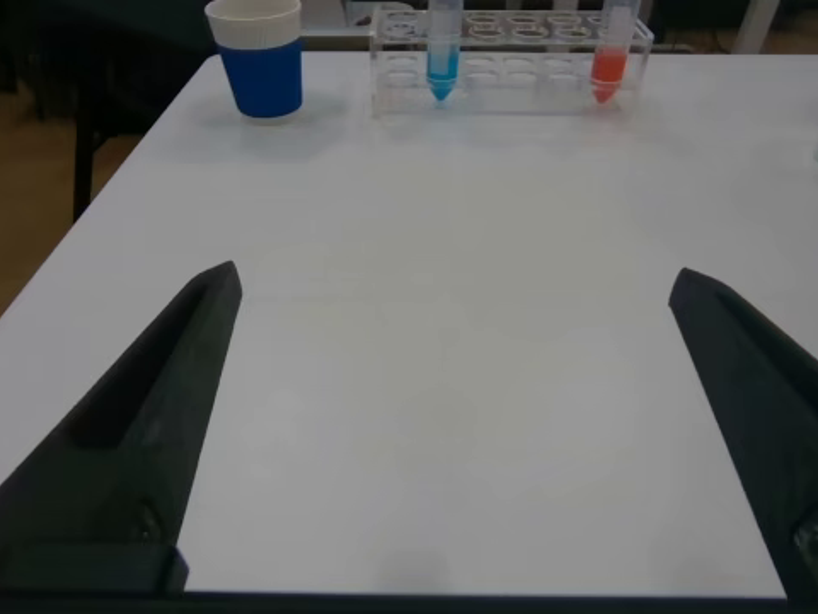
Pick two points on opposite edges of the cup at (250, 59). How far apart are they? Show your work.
Actual size ≈ 6.3 cm
Opposite edges: (222, 59), (299, 59)
Size in pixels = 299 − 222 = 77 px
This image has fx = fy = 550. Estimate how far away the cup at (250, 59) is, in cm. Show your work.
Distance = focal length × actual size / size in pixels = 550 × 6.3 / 77 = 45.0 cm
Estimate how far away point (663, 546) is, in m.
0.222
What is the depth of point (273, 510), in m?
0.233
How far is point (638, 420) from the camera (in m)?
0.266
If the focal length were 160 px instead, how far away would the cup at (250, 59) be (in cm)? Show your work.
Distance = focal length × actual size / size in pixels = 160 × 6.3 / 77 = 13.1 cm
